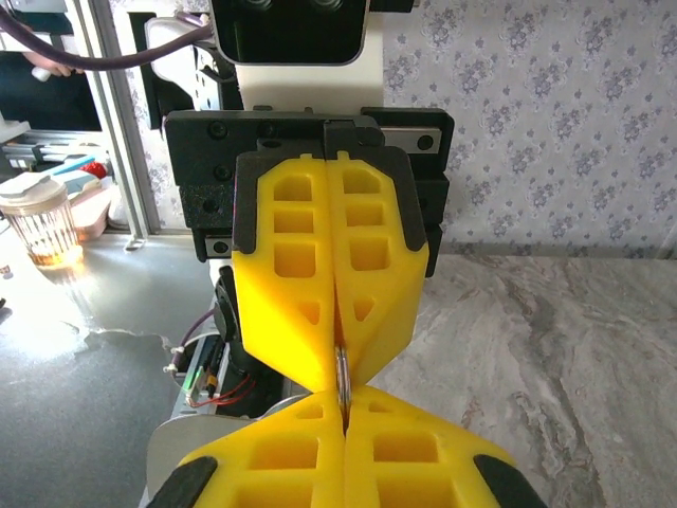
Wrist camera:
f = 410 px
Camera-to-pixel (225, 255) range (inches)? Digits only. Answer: 6.8
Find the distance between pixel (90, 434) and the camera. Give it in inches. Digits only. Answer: 16.9
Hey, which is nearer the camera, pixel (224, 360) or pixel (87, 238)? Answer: pixel (224, 360)
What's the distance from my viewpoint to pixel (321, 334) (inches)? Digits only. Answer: 3.6
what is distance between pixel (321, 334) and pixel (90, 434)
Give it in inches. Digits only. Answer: 18.1
